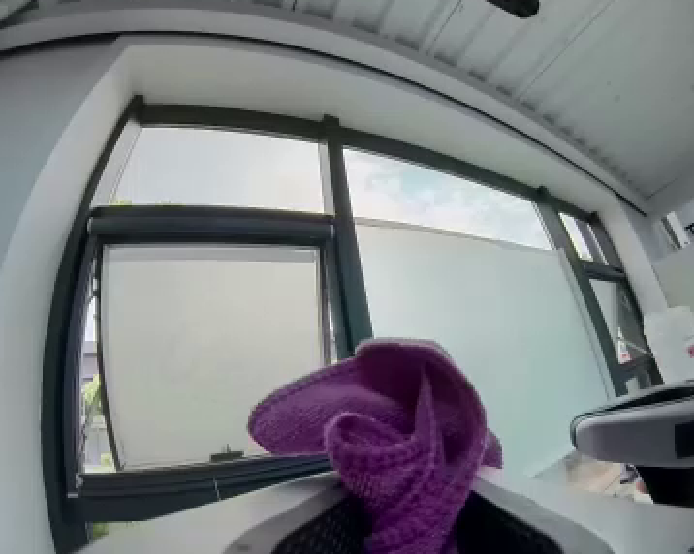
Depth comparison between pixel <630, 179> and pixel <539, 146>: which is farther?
pixel <630, 179>
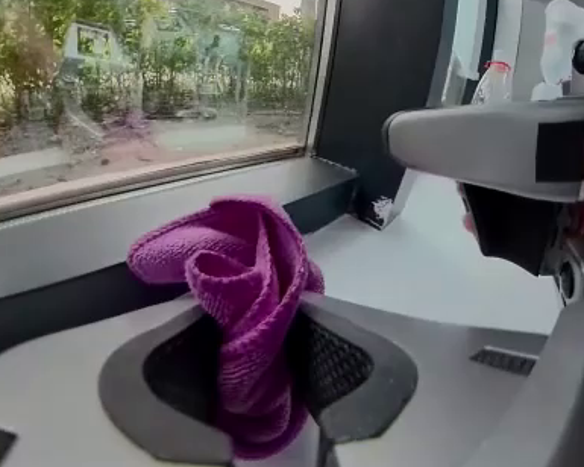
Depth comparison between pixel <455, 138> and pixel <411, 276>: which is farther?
pixel <411, 276>
